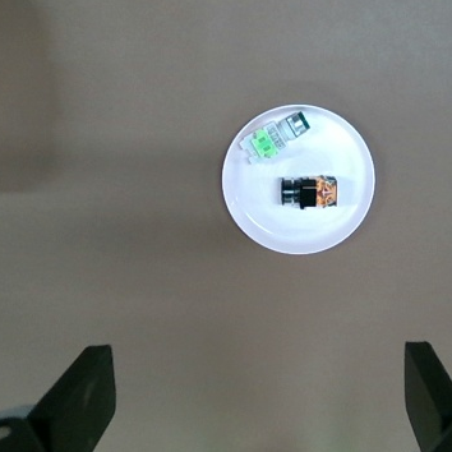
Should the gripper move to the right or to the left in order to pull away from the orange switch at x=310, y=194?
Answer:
Left
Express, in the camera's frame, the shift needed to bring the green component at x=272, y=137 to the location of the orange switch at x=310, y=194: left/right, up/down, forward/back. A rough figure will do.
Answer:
Right by 0.05 m / down by 0.07 m / forward by 0.01 m
